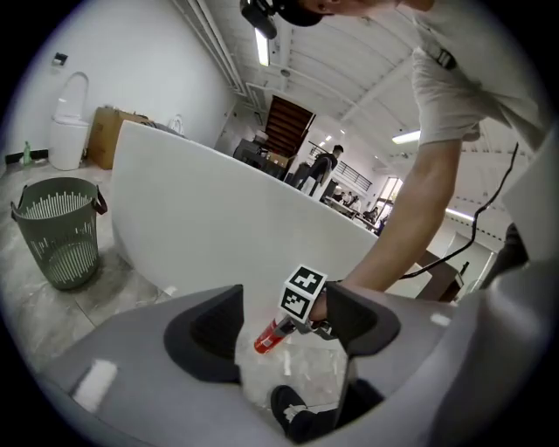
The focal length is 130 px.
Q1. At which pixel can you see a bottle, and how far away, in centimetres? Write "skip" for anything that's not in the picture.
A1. (x=270, y=338), 29 cm

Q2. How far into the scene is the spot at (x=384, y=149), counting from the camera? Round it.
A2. I'd estimate 279 cm.

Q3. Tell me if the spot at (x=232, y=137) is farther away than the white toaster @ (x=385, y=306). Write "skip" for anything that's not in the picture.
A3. skip

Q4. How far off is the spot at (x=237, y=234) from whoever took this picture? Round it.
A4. It's roughly 29 cm from the lens.

